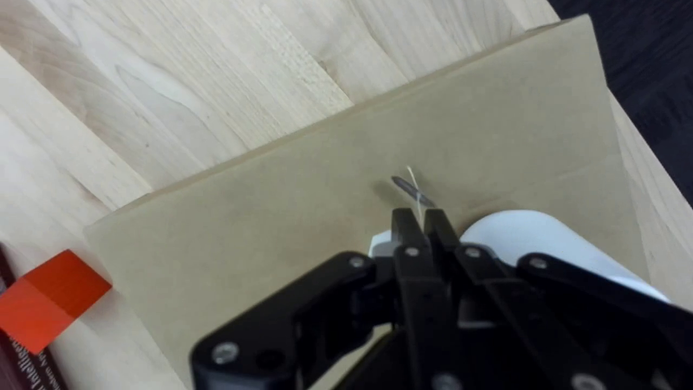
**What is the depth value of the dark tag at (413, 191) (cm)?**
23.5 centimetres.

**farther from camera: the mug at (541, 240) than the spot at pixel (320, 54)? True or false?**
False.

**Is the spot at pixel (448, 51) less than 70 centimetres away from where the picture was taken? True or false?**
True.

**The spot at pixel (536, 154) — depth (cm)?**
22.9 centimetres.

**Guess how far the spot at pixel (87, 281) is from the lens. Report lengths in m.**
0.339 metres.

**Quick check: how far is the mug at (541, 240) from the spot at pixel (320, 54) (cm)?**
20.0 centimetres.

